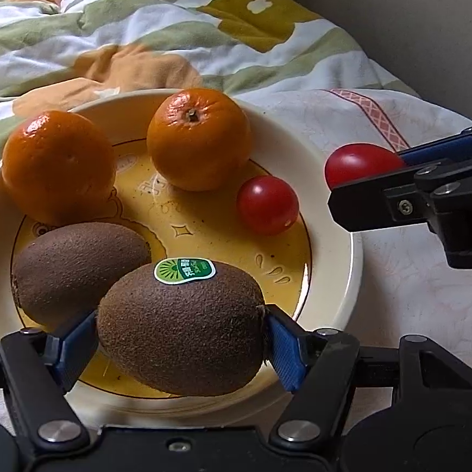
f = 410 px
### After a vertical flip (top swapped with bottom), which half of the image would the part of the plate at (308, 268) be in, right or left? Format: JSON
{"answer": "right"}

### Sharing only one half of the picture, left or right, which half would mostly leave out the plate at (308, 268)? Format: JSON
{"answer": "left"}

